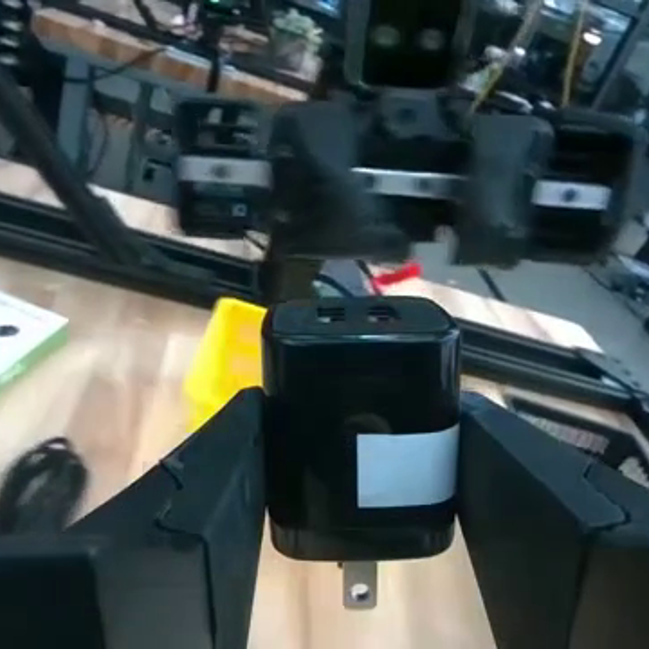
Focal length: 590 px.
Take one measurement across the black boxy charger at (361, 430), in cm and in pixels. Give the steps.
Real size: about 4.4 cm
Opposite edges: (361, 298), (361, 559)
Size in pixels = 559 - 298 = 261 px
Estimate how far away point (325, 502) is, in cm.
9.5
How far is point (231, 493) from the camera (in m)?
0.07
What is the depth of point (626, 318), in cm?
340.4
